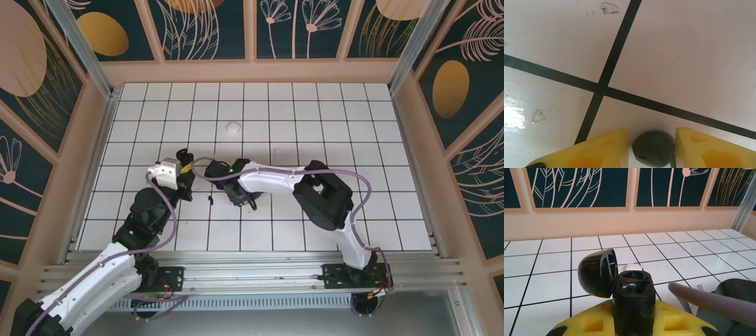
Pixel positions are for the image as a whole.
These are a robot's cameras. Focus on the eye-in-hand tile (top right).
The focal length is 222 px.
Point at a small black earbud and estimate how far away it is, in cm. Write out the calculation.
Location: (653, 148)
Endpoints: (652, 167), (670, 134)
Apparent span = √((670 − 652)² + (167 − 134)²) = 38 px
Real span ≈ 1.5 cm
Depth = focal length × real span / apparent span = 222 × 1.5 / 38 = 8.8 cm
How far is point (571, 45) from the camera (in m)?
0.080
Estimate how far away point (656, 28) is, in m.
0.087
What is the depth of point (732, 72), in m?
0.100
